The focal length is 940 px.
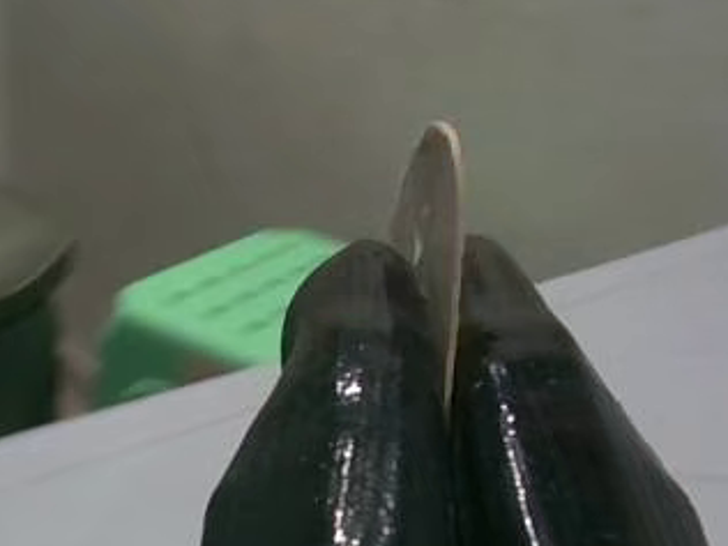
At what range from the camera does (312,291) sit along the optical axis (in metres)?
0.085

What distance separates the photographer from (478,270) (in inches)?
3.32

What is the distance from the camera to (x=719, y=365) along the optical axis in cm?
44.2

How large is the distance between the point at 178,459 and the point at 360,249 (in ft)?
0.773

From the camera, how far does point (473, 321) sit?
7.7 cm

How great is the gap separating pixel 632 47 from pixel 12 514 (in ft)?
2.306

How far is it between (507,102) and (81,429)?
2.172ft

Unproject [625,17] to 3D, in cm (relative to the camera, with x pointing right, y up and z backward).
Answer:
(23.0, 22.6, -82.4)

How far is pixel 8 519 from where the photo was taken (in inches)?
10.58

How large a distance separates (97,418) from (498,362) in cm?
27.6

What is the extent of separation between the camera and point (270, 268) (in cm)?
86.5

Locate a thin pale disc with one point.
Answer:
[436,180]

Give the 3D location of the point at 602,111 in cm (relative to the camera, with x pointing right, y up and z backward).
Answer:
(21.4, 14.6, -84.6)

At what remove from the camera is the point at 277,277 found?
33.41 inches

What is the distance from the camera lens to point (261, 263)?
2.846ft
